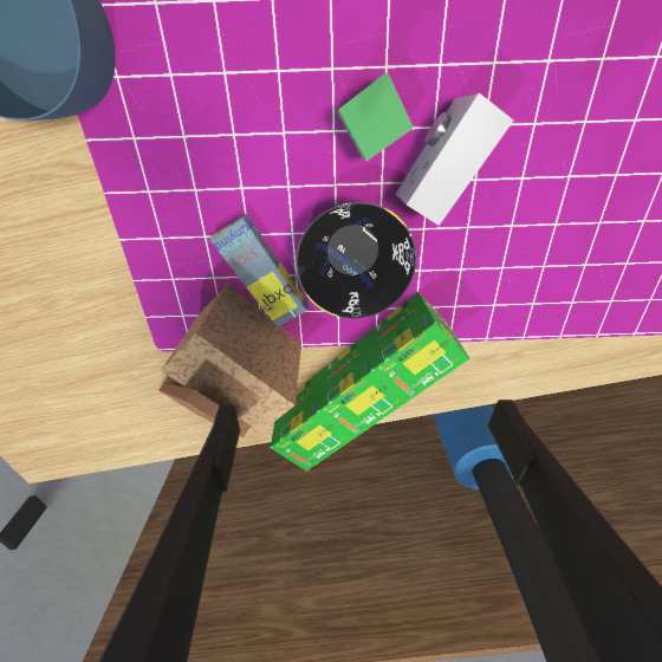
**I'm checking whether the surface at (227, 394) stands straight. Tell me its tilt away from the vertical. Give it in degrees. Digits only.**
90

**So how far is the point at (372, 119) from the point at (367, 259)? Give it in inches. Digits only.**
4.8

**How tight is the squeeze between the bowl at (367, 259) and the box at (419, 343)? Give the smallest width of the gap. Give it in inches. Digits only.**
1.1

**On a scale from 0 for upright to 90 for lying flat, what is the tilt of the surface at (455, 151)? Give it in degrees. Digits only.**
90

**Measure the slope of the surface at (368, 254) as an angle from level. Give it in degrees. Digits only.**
0

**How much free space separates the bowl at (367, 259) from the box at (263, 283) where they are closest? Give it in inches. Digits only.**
1.0

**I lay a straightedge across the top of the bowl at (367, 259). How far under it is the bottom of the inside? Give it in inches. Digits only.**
1.6

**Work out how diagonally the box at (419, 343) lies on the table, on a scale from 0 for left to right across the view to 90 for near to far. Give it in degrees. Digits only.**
44

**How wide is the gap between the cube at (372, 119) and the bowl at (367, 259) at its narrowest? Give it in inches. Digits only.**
1.2

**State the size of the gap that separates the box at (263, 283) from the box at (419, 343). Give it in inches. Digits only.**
2.8

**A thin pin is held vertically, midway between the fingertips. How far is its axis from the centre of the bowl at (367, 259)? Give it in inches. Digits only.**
0.4

